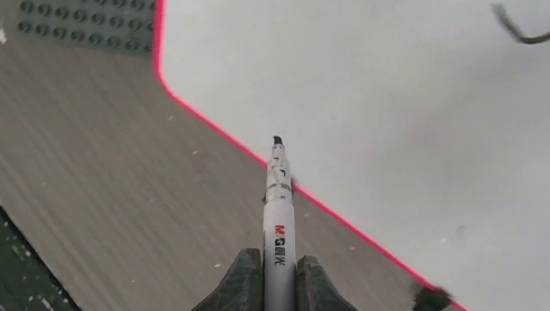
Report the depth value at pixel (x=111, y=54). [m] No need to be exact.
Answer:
0.41 m
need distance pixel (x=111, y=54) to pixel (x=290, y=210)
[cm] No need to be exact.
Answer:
31 cm
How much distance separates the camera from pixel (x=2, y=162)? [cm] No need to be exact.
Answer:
44 cm
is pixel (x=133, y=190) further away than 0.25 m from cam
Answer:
yes
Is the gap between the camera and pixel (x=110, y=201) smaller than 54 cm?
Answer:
yes
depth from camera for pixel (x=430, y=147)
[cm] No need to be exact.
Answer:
26 cm
